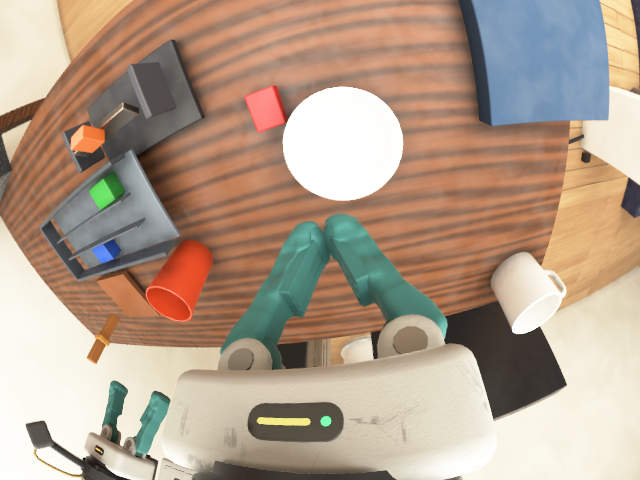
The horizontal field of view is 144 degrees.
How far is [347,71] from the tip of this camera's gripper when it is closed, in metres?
0.185

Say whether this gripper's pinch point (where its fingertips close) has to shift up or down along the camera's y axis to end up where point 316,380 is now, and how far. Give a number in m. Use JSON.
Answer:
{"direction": "down", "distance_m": 0.030}

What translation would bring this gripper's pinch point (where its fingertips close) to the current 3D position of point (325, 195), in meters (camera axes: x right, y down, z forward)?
(0.002, -0.042, 0.126)

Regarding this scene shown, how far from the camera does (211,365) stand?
148.4 centimetres

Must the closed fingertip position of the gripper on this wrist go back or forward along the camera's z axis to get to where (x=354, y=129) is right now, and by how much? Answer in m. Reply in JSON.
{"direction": "forward", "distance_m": 0.116}

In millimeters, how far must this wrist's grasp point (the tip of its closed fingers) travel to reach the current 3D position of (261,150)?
181

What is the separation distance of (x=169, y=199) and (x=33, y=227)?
1.640ft

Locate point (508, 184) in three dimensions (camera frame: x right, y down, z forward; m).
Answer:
(0.250, -0.074, 0.268)

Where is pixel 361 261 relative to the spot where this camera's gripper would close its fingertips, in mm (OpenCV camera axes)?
(11, 10, -33)

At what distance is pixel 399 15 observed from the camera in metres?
0.169

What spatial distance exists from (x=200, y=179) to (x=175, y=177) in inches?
1.45

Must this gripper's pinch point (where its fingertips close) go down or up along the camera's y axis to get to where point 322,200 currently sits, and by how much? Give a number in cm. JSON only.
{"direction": "up", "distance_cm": 4.4}

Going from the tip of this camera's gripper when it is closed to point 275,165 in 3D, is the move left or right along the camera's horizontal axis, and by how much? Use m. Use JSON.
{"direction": "left", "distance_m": 0.053}

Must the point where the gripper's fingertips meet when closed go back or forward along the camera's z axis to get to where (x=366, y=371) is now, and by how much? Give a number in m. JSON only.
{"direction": "back", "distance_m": 0.079}

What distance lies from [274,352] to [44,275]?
90.7 centimetres

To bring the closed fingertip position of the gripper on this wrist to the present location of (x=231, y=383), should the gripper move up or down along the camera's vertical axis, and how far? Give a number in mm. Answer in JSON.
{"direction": "down", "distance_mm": 34}

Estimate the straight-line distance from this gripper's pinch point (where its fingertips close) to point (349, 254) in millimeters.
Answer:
30

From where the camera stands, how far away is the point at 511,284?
12.26 inches

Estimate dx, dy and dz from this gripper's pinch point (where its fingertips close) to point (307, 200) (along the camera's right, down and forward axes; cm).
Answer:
(-1.8, -4.4, 17.5)

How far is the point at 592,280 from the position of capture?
4.816 ft
